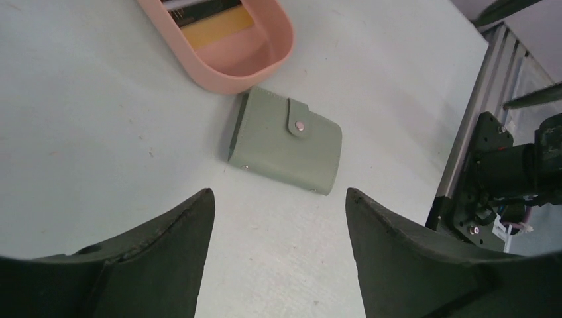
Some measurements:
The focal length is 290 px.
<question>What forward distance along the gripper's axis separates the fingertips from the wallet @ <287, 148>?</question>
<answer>Approx. 3.8 inches.</answer>
